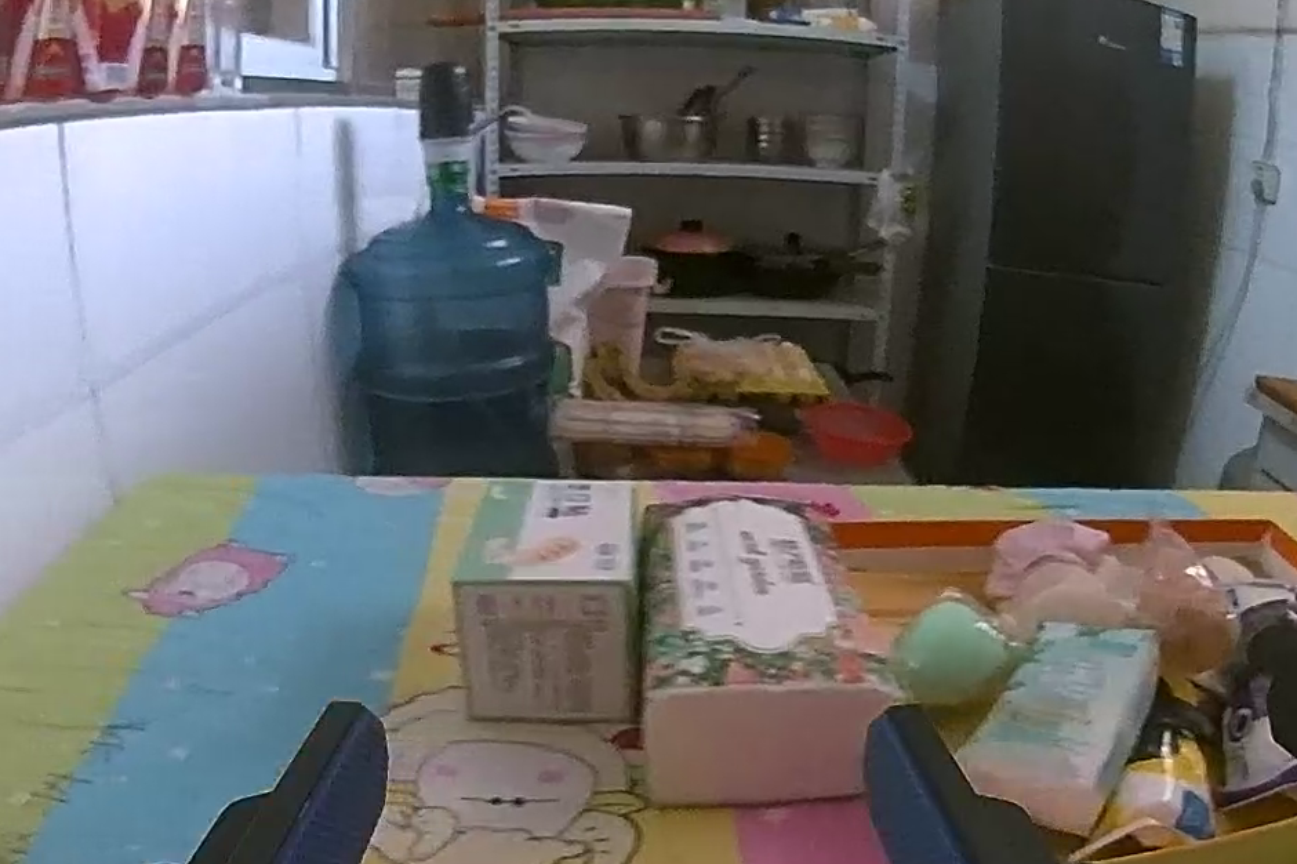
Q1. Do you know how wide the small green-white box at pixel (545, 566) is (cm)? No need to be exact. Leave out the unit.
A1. 6

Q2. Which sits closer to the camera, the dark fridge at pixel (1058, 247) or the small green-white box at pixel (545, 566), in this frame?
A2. small green-white box

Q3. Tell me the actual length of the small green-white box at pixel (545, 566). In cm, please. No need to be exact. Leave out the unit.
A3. 10

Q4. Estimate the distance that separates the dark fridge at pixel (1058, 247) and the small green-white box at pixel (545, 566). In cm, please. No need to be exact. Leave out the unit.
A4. 189

